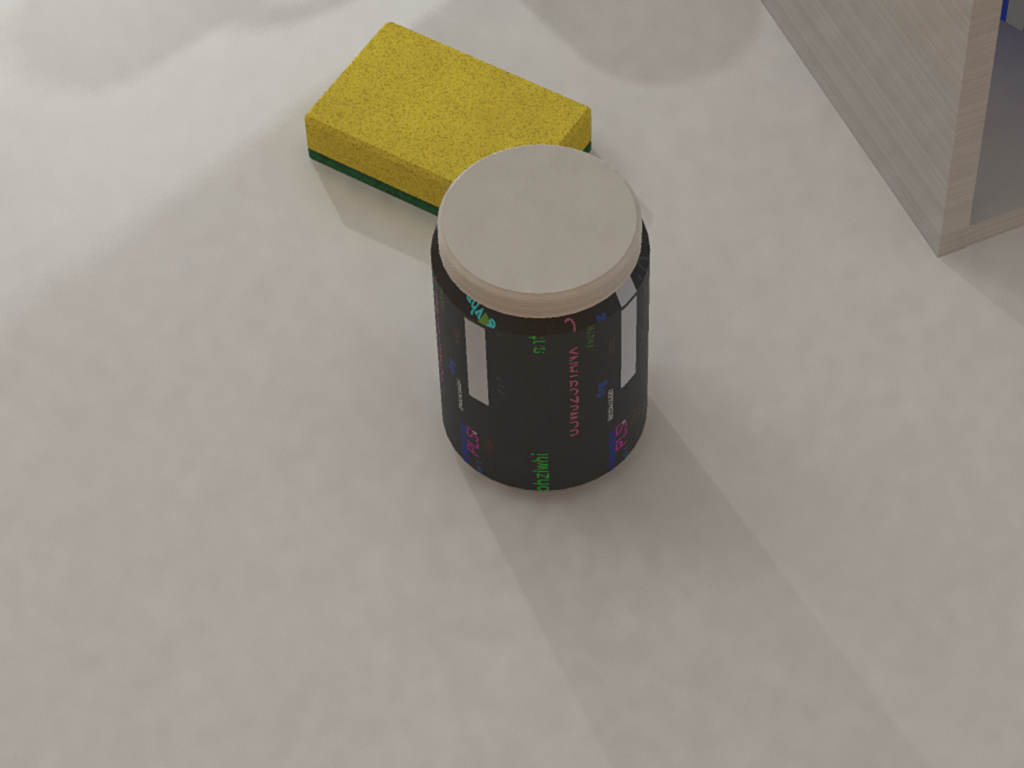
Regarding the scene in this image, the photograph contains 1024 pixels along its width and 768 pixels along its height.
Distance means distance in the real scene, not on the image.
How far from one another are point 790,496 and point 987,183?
0.621ft

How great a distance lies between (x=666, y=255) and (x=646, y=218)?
24 mm

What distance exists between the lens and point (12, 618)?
1.252m

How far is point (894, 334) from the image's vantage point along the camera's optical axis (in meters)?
1.331

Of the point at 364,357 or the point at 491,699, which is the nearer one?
the point at 491,699

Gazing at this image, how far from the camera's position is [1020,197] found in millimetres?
1359

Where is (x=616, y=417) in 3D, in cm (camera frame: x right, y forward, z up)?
(4.4, 125.6, -1.4)

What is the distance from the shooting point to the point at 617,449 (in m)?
1.275

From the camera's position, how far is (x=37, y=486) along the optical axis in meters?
1.292

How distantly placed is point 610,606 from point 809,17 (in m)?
0.321

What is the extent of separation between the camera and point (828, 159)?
1394mm

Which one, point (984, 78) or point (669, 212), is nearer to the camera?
point (984, 78)

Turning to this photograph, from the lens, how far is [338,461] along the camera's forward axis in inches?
51.05

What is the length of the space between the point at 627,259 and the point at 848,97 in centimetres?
24.3

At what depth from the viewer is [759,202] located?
1.379 metres

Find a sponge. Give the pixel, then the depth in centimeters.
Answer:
(431, 116), 137.8 centimeters

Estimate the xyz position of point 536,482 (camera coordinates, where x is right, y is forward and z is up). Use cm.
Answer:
(1.0, 127.3, -4.2)
